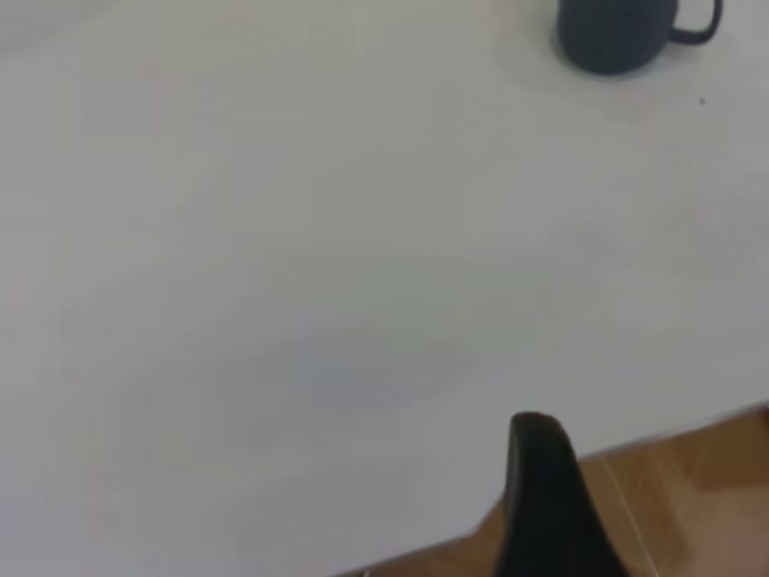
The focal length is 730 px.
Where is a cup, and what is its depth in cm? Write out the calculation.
Position in the image: (618, 31)
Edges: (558, 37), (711, 37)
Size in the image = 711 - 558 = 153 px
Real size ≈ 12.5 cm
Depth = focal length × real size / size in the image = 730 × 12.5 / 153 = 59.6 cm
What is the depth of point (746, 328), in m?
0.502
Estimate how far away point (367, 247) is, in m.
0.547
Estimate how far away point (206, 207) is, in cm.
57.0
